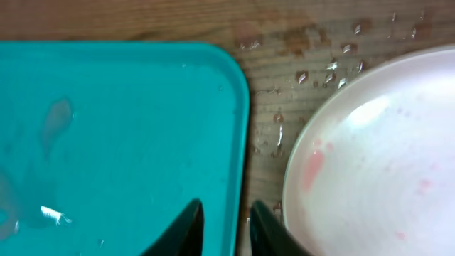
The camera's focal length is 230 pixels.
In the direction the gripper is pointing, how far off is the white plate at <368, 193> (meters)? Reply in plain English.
The along-axis distance from the fingertips to the white plate at <368, 193> works out to 0.052 meters.

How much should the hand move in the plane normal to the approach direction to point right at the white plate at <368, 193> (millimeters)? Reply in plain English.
The in-plane displacement from the gripper axis to the white plate at <368, 193> amounts to 97 millimeters right and 34 millimeters down.

